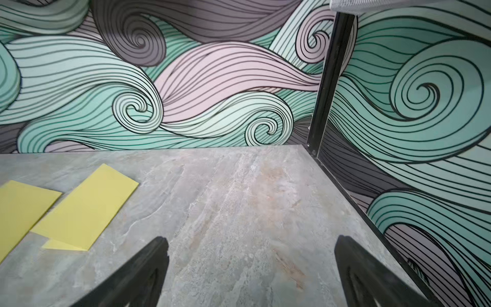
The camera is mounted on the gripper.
the paper at column 74, row 224 z-depth (cm) = 24.1
the paper at column 74, row 224 lateral side relative to the gripper = left
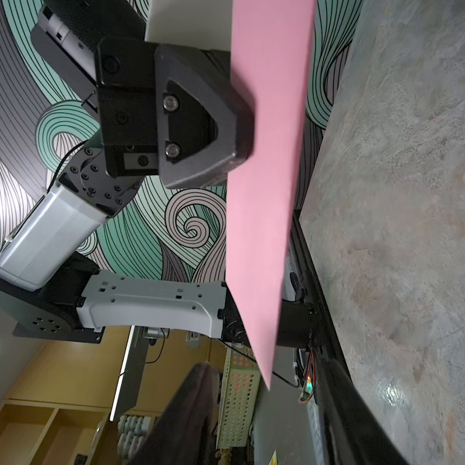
the pink paper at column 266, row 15 z-depth (cm) = 8.0
